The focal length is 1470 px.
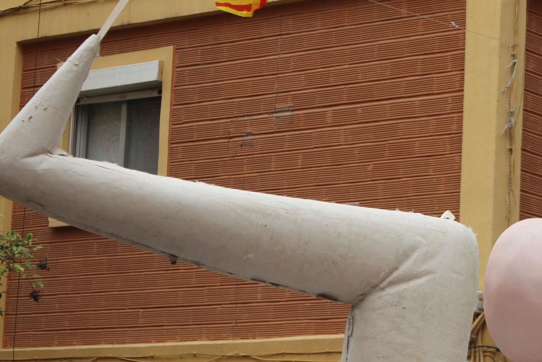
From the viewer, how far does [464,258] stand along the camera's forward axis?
16.1 feet

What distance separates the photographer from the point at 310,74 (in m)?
11.3

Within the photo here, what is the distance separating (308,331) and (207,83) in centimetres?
223

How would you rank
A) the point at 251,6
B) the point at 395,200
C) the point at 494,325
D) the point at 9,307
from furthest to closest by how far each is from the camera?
1. the point at 9,307
2. the point at 395,200
3. the point at 251,6
4. the point at 494,325

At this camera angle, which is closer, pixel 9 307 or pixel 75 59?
pixel 75 59

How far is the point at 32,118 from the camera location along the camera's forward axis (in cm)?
459

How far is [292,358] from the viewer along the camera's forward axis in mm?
10865

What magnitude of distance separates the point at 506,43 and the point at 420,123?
83 centimetres

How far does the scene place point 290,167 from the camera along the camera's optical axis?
11.2 metres

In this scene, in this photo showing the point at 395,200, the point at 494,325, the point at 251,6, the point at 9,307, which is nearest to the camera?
the point at 494,325

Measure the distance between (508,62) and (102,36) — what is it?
6.05 meters

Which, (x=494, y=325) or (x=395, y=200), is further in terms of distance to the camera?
(x=395, y=200)

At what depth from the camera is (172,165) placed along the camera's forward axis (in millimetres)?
11870

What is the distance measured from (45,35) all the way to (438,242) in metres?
8.31

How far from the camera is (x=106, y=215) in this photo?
462 centimetres

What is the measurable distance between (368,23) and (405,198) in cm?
140

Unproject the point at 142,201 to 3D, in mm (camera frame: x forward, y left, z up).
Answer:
(4630, 401, -65)

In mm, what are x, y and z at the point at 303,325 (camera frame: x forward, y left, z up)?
(10936, -237, -1067)

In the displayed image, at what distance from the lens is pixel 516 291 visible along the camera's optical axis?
4.43m

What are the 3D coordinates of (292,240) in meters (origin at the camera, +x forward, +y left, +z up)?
(4.69, -0.07, -0.19)

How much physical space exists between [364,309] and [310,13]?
6688mm

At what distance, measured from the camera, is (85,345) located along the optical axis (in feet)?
39.7

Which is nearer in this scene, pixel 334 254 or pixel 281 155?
pixel 334 254
